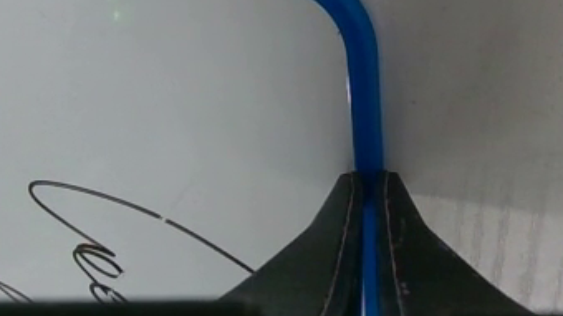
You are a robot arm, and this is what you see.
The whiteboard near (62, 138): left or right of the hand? left
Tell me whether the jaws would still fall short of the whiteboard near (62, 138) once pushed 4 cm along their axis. no
